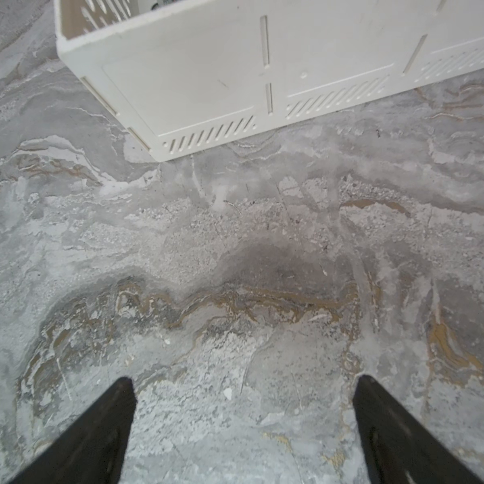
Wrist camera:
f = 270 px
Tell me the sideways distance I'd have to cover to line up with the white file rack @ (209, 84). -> left by 2.0 cm
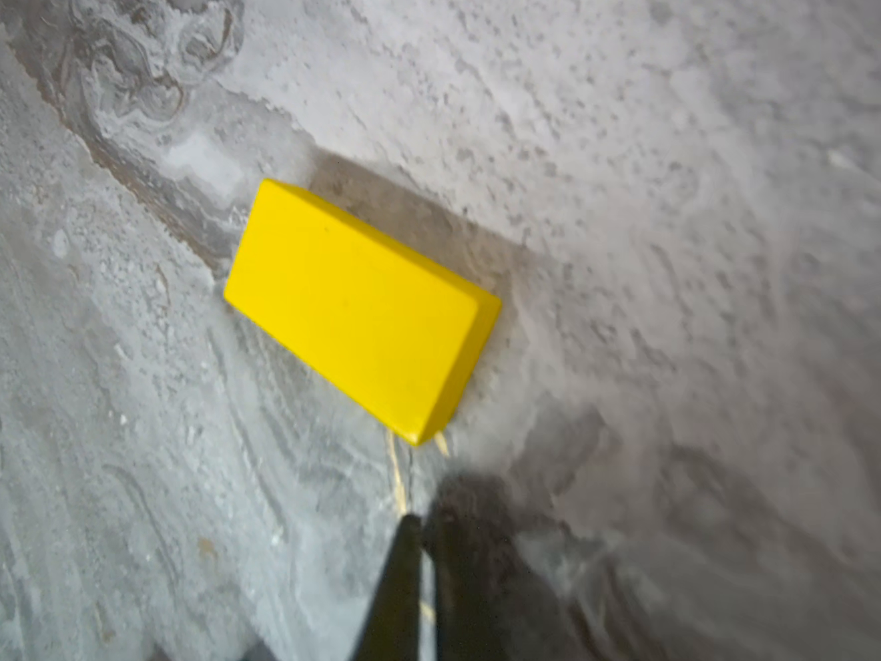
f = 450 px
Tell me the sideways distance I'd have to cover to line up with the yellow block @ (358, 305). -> left by 1.6 cm
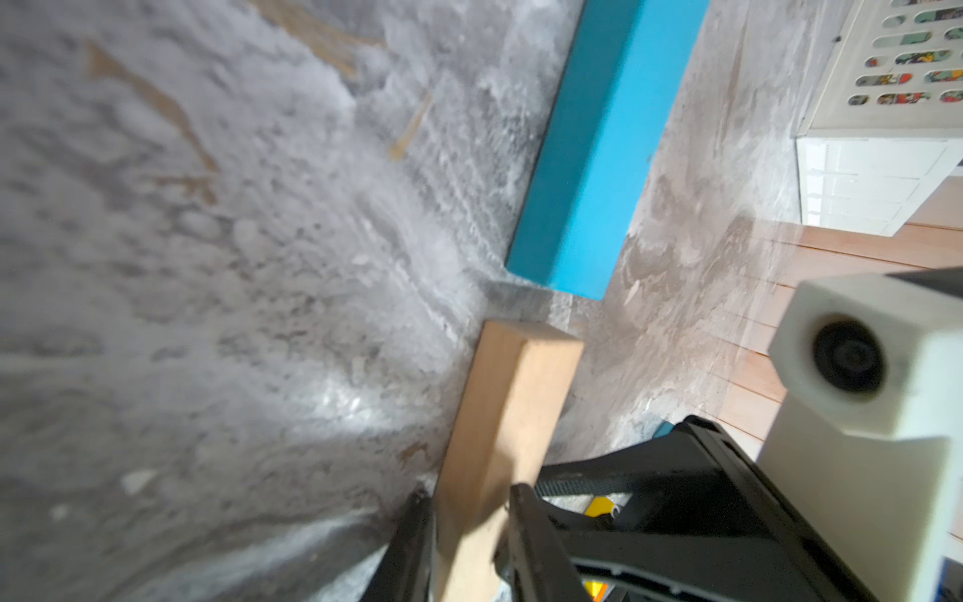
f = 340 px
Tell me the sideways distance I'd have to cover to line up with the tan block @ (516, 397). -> right by 1.1 cm
